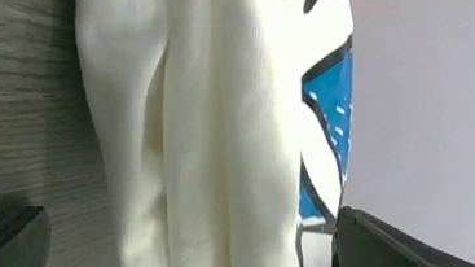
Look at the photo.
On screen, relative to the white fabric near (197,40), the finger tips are lower.
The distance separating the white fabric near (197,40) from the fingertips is 5.2 centimeters.
